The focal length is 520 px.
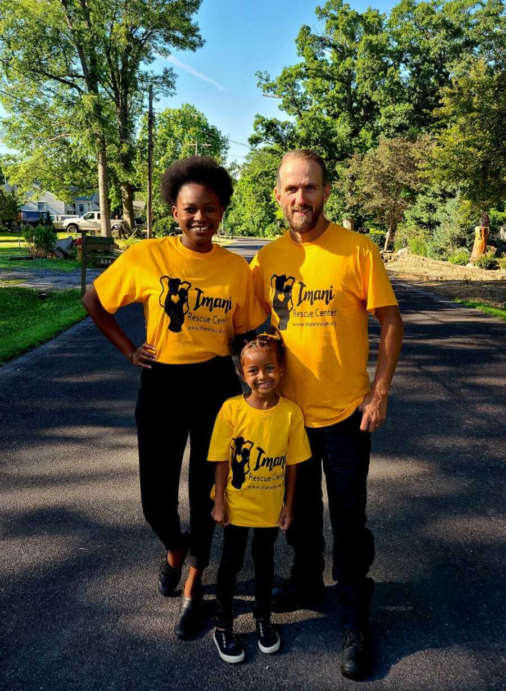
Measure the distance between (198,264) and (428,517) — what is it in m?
2.34

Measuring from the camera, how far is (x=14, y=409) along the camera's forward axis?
546 centimetres

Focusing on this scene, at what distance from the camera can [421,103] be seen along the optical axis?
4078 cm

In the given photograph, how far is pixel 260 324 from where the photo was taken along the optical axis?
8.43ft

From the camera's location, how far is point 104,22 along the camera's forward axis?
2817cm

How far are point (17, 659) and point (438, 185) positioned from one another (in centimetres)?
2627

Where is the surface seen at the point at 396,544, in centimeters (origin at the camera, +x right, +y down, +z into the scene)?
(87, 121, 315)

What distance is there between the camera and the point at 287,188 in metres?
2.29

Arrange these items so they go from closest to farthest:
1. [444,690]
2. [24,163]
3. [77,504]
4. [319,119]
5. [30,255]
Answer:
[444,690] < [77,504] < [30,255] < [24,163] < [319,119]

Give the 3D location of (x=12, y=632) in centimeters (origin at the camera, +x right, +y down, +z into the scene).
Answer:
(-110, 131, 238)

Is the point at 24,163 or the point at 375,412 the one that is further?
the point at 24,163

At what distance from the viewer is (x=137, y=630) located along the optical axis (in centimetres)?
241

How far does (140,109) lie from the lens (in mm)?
34438

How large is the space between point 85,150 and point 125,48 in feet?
28.5

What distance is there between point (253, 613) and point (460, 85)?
14581 mm

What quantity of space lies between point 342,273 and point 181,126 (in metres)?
67.8

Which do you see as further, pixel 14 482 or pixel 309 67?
pixel 309 67

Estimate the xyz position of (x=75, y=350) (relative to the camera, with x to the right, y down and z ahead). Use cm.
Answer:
(-280, 8, 817)

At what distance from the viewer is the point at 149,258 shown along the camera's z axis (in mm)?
2414

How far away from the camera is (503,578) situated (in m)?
2.83

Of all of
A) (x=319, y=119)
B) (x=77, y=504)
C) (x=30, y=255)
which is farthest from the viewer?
(x=319, y=119)

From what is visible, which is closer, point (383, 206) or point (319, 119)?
point (383, 206)

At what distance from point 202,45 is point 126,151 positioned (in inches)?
362
